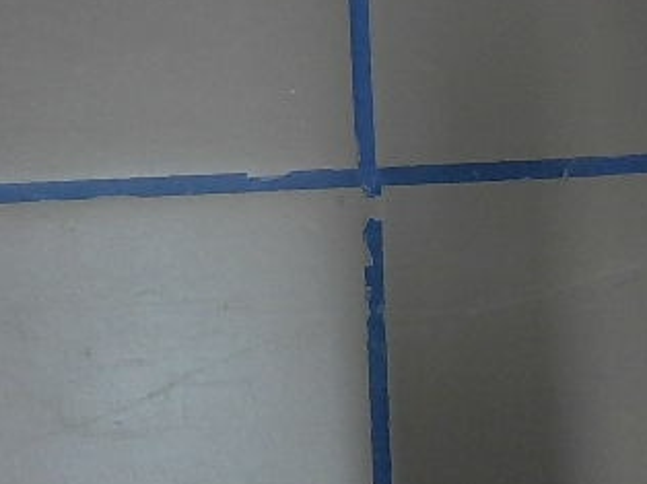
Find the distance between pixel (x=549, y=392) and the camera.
The depth is 50.8 cm.
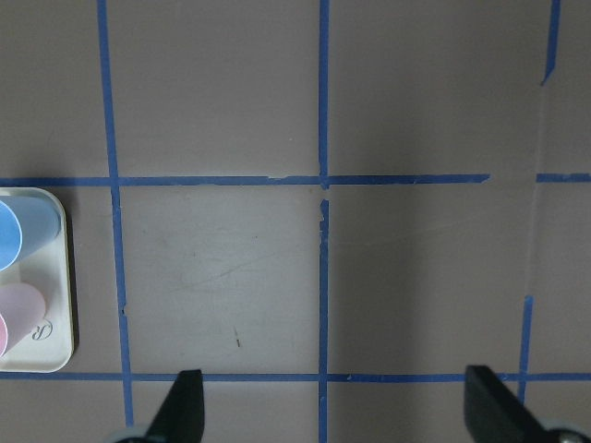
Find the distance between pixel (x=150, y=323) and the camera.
The depth is 51.7 cm.
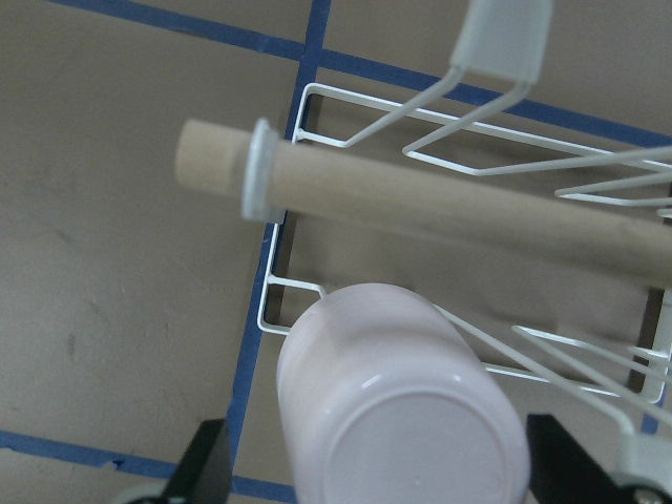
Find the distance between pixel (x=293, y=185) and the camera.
The depth is 9.2 cm.
